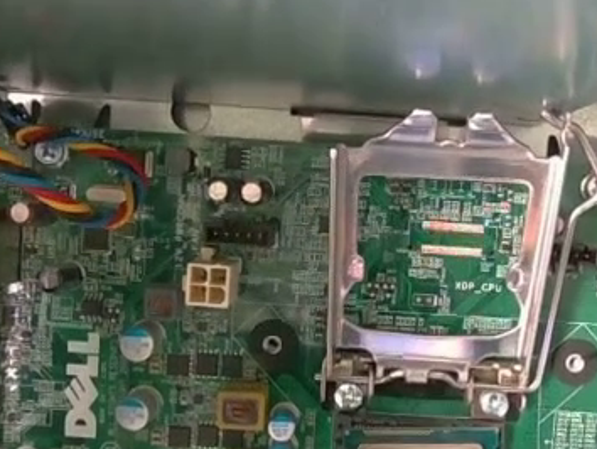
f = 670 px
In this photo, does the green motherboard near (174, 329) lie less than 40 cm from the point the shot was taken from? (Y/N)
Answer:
Y
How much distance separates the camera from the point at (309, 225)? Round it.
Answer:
16 cm
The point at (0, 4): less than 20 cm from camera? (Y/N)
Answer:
Y
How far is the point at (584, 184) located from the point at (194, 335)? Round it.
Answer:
10 cm
